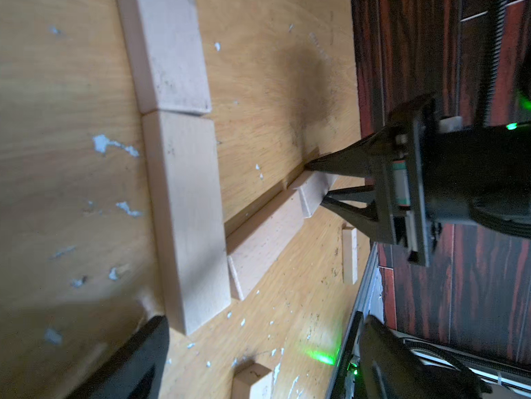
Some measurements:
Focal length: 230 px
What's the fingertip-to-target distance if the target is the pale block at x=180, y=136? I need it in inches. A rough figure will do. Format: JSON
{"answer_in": 3}
